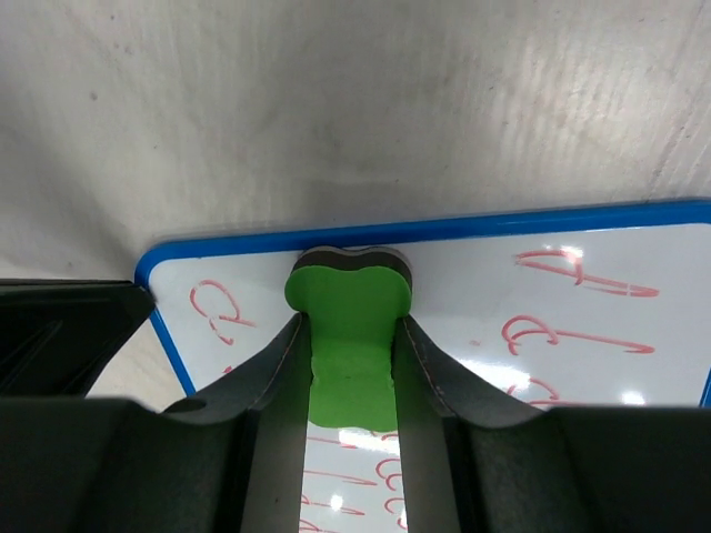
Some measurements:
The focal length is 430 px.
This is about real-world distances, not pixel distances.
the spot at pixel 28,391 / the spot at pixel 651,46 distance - 199 millimeters
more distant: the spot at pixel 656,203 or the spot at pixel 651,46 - the spot at pixel 656,203
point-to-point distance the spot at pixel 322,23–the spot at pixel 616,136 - 90 millimeters
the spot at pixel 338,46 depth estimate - 127 millimeters
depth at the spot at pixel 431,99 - 127 millimeters
